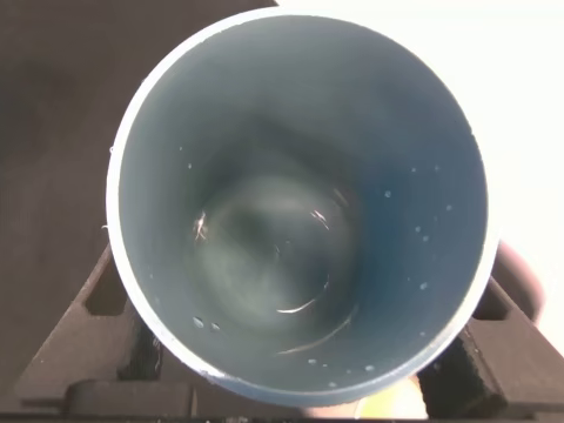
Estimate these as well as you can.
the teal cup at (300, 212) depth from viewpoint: 16.0 cm
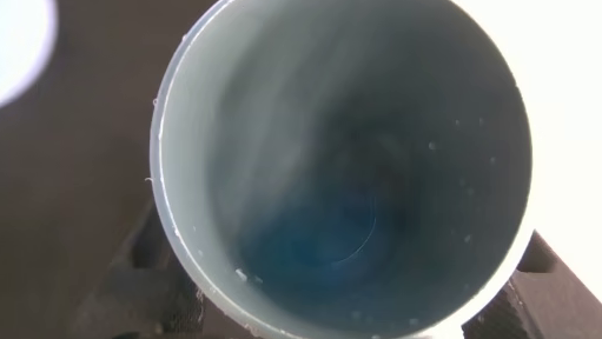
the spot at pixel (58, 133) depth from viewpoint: 24.3 cm
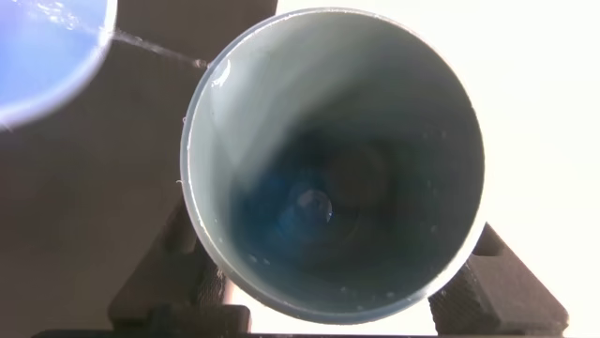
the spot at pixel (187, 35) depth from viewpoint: 25.1 cm
